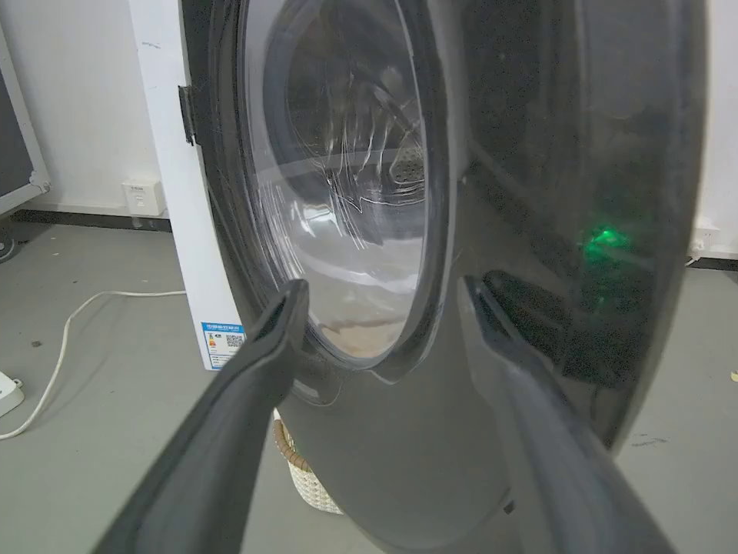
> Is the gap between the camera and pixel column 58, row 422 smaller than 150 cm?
yes
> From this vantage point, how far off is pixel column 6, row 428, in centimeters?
~61.7 cm
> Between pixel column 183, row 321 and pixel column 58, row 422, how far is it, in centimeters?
~27.8 cm
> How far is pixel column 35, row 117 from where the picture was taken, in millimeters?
~998 mm
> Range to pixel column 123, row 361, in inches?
~29.3 in
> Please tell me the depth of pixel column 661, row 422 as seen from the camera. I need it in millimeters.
~669 mm
